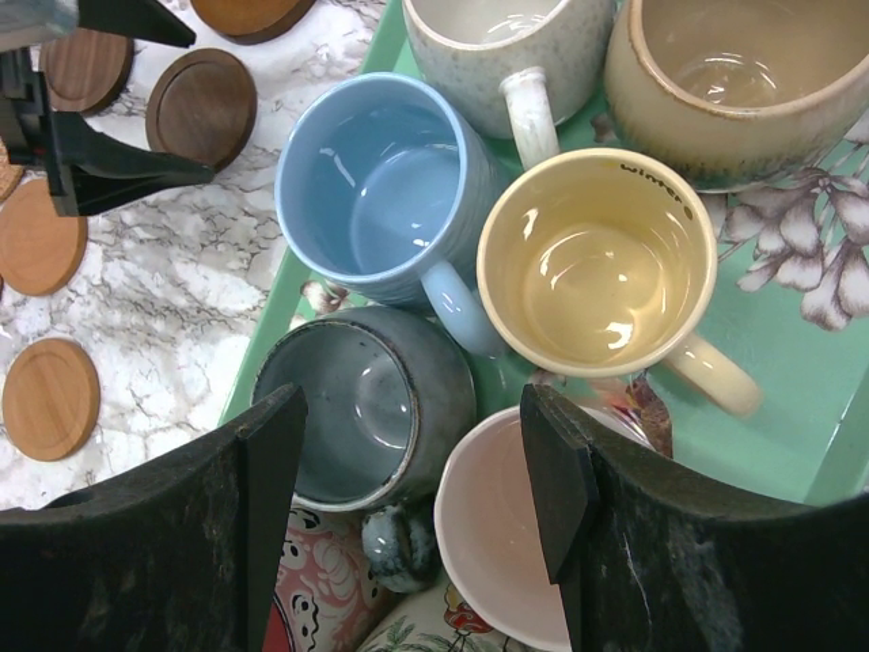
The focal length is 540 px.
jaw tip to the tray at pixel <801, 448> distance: 20 cm
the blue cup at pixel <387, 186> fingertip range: 19 cm
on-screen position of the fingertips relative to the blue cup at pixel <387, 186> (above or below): below
